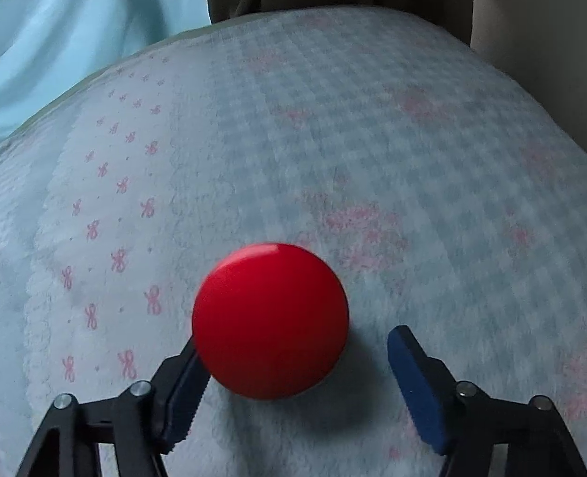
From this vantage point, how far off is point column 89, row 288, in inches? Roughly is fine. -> 6 inches
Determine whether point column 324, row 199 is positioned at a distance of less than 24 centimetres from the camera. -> yes
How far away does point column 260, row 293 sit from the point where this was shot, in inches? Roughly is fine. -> 4 inches
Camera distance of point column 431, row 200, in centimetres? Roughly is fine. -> 15 centimetres
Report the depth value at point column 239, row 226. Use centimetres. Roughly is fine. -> 15 centimetres
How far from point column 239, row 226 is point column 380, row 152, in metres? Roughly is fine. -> 0.09 metres
